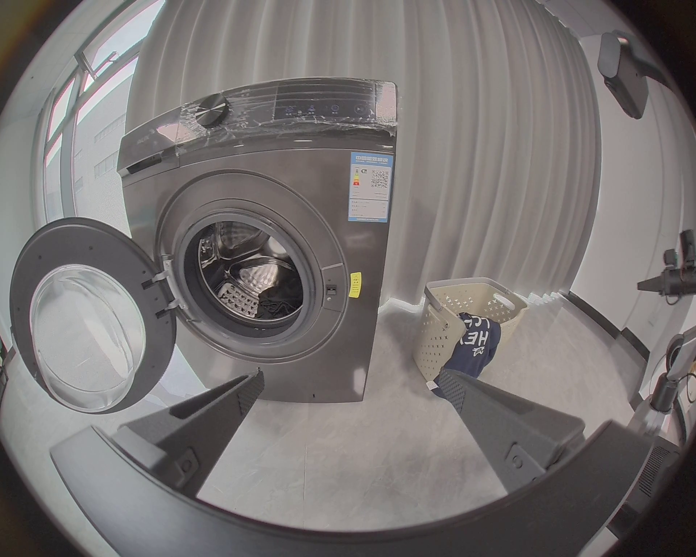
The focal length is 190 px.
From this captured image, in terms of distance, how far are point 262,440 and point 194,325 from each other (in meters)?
0.405

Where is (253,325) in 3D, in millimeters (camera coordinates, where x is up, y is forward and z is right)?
(-130, 472, -258)

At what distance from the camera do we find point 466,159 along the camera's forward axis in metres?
0.735

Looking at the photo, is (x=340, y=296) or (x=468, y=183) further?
(x=468, y=183)

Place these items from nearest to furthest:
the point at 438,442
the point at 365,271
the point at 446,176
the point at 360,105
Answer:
1. the point at 360,105
2. the point at 365,271
3. the point at 438,442
4. the point at 446,176

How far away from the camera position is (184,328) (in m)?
0.400

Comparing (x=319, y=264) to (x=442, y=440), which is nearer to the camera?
(x=319, y=264)

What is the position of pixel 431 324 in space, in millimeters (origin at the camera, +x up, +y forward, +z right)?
(-161, 605, 288)

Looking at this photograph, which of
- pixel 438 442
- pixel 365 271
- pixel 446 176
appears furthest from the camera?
pixel 446 176

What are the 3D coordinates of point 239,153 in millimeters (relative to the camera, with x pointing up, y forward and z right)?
(198, 239, -172)

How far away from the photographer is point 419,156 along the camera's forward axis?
77.7 centimetres

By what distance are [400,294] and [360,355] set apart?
0.745 metres

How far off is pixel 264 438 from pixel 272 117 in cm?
78.6

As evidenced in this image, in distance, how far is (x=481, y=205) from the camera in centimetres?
84.8

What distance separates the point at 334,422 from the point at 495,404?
0.641 metres

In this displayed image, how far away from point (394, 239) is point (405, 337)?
0.491 meters

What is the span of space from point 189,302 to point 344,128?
0.494 meters

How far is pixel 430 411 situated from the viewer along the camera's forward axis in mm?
545

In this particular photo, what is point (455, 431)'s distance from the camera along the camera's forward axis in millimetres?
462

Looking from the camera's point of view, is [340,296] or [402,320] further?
[402,320]

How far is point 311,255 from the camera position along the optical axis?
0.338 meters

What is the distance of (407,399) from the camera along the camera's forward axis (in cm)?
59.5

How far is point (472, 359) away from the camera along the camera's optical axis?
433mm
